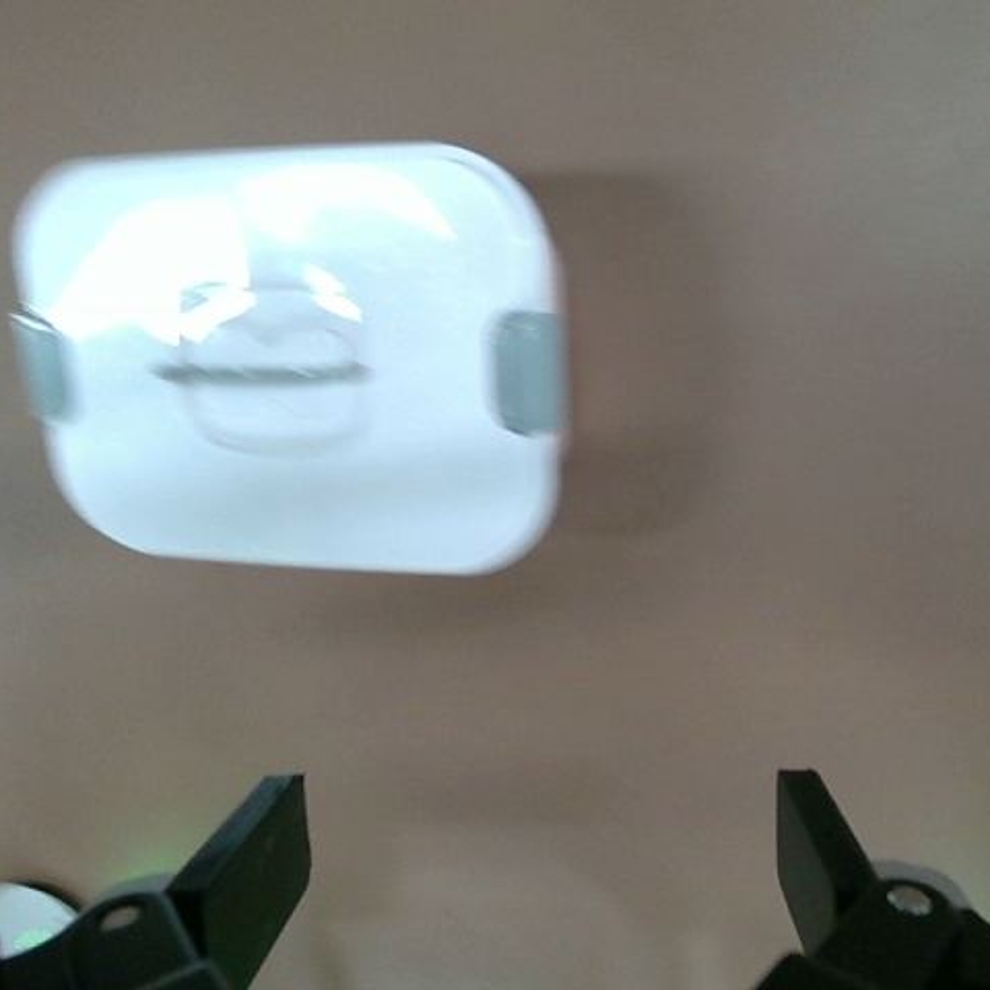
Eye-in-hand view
[INFO] fingers-to-box near x=289, y=351 vertical offset, tool frame (centimeters; count up as positive): +11.0
[INFO] left/right shift for the box near x=289, y=351 (centimeters; count left as positive): +16.7
[INFO] forward TCP travel left to the box near x=289, y=351 (centimeters): 32.5
